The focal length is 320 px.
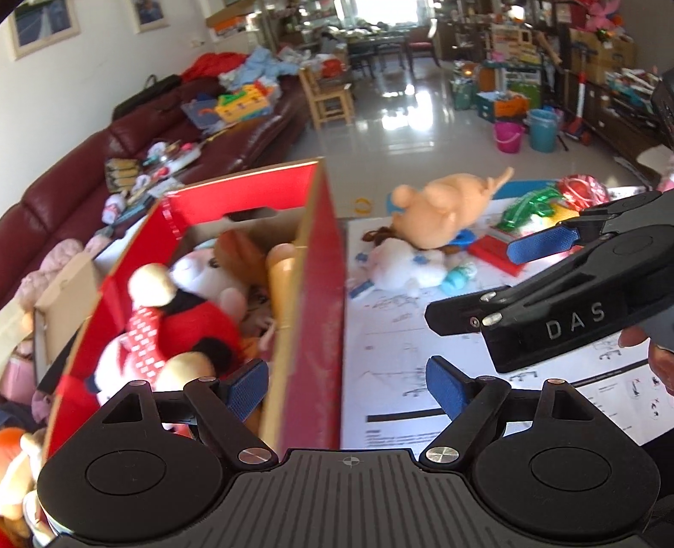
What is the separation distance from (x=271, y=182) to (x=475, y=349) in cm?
35.8

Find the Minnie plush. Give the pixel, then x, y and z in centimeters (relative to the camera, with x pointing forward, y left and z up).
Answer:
[182,325], at (23.3, 12.4, -4.0)

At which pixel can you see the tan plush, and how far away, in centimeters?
(442, 210), 44.4 centimeters

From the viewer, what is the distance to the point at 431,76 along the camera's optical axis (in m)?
3.65

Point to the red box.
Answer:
(321, 304)

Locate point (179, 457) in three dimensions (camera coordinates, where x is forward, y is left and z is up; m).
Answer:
(0.054, 0.034, -0.039)

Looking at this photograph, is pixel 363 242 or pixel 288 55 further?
pixel 288 55

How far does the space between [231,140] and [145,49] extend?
1286 mm

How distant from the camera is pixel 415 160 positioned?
1867mm

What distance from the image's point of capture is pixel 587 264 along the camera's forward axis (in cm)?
8.6

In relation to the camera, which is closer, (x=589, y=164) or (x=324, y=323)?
(x=324, y=323)

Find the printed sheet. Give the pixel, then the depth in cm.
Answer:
(400,338), 43.3 cm

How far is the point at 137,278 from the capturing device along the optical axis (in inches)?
8.97

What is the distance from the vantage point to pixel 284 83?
231.9 cm

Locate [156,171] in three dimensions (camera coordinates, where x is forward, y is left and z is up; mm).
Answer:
(1367, 910, 524)

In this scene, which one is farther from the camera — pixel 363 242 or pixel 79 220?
pixel 79 220

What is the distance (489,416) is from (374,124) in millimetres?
2746

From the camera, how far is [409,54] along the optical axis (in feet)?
12.40

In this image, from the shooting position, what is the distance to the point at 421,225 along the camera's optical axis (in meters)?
0.47

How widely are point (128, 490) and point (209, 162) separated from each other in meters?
1.63

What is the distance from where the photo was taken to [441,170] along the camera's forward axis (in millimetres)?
1715
